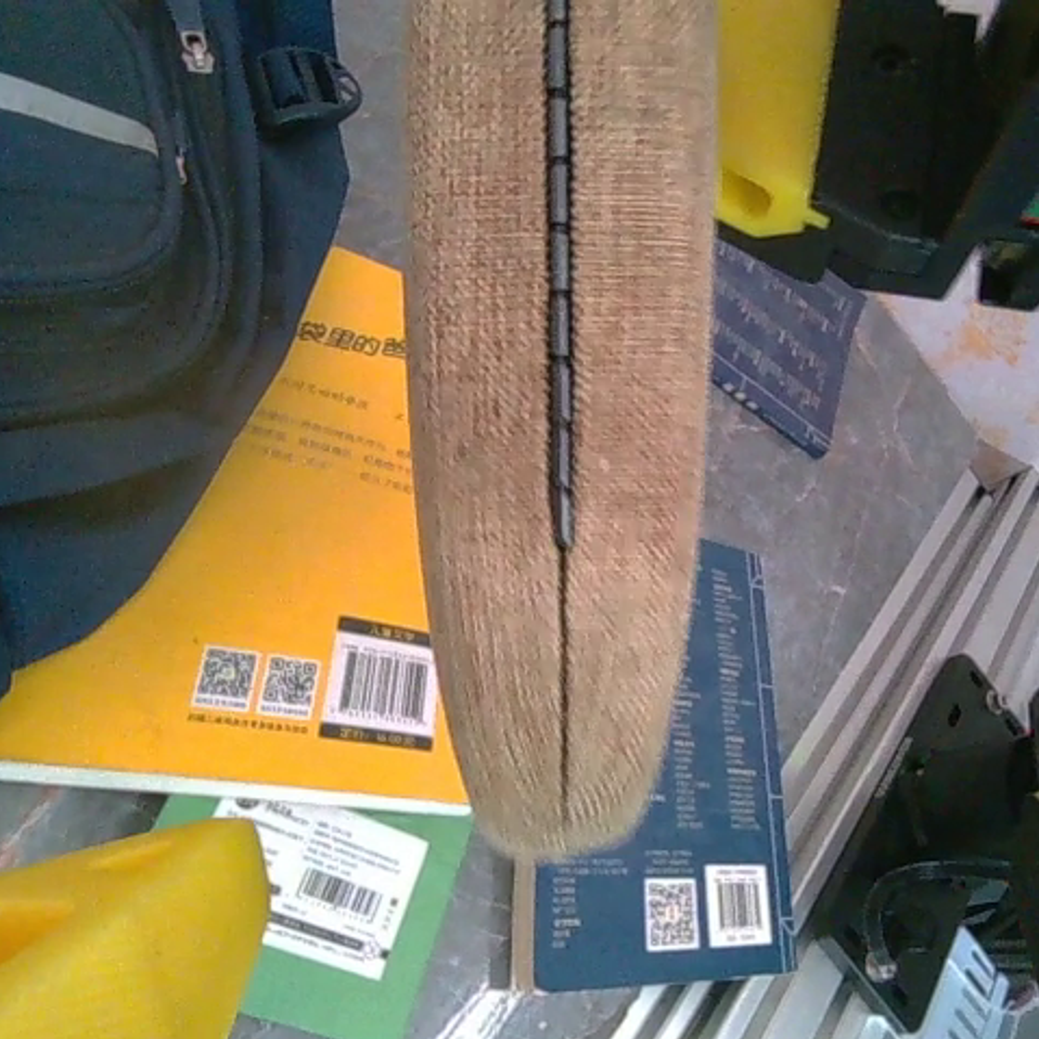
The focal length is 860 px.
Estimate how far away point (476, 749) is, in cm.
9.1
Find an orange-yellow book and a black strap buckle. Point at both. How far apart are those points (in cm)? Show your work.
Orange-yellow book: pixel (267, 671), depth ≈ 24.9 cm
Black strap buckle: pixel (300, 85), depth ≈ 30.9 cm
Offset in the image plane ≈ 20.4 cm
Depth offset = 30.9 - 24.9 = 6.0 cm
Straight-line distance = √(offset in the image plane² + depth offset²) = √(20.4² + 6.0²) = 21.3 cm
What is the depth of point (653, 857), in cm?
32.3
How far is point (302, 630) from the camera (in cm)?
25.9
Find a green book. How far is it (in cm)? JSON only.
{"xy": [358, 879], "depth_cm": 25.8}
